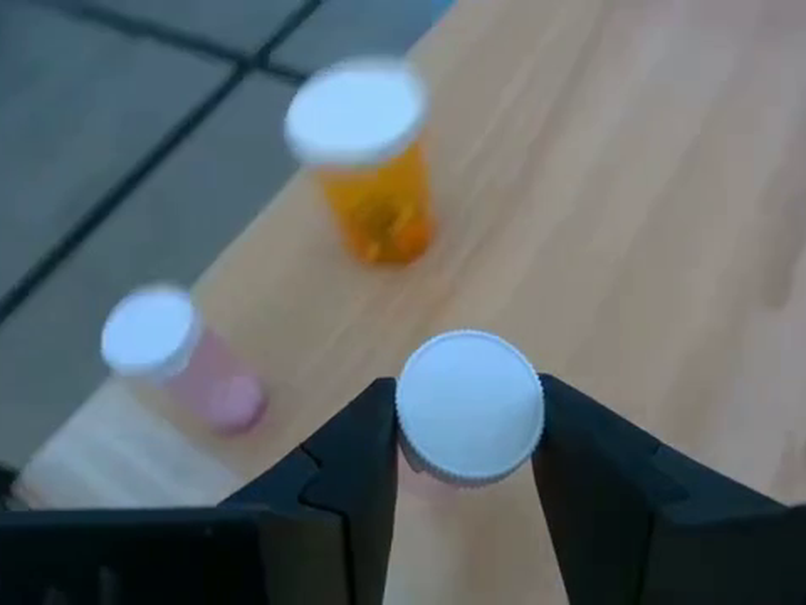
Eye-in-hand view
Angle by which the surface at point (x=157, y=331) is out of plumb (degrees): 85
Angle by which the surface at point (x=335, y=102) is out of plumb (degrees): 86
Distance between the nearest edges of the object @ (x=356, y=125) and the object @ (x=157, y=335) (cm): 5.6
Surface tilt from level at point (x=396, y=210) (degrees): 89
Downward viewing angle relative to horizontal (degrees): 58
